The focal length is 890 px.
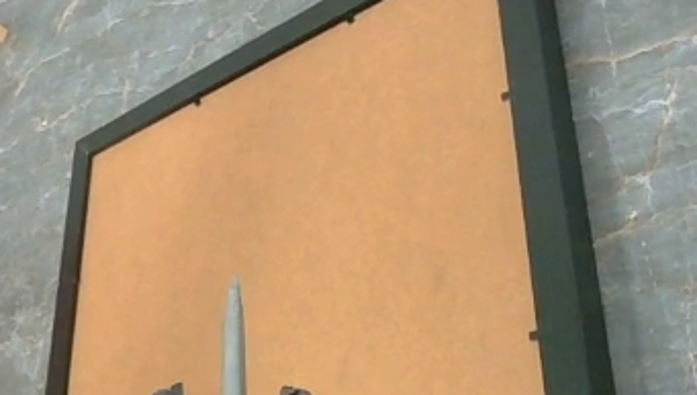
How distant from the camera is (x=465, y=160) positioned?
0.422 meters

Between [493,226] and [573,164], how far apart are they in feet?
0.136

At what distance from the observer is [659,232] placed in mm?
374

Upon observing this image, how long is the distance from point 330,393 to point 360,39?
0.196 meters

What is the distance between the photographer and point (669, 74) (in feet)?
1.318

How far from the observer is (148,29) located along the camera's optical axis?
0.673 m

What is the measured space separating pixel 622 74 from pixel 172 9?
365 millimetres

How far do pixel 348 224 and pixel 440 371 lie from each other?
0.322ft

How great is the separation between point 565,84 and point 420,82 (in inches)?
2.88

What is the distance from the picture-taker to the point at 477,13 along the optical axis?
1.492ft

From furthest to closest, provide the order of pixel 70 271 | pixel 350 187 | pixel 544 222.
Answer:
pixel 70 271, pixel 350 187, pixel 544 222

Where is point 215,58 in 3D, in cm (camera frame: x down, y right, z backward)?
(-9.3, -9.1, -60.7)

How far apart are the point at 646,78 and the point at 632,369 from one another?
0.130 metres

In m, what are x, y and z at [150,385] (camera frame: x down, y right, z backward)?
(0.106, -0.113, -0.486)

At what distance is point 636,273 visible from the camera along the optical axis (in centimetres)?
37.2

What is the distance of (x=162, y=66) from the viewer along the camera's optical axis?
64.4cm

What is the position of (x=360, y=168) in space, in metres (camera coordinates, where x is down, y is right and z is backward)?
(-0.014, 0.005, -0.458)

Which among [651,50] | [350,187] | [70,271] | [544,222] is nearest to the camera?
[544,222]

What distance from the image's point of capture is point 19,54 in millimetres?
797

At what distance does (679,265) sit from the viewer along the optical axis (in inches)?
14.28

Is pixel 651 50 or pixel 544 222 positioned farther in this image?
pixel 651 50

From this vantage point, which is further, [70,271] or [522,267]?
[70,271]
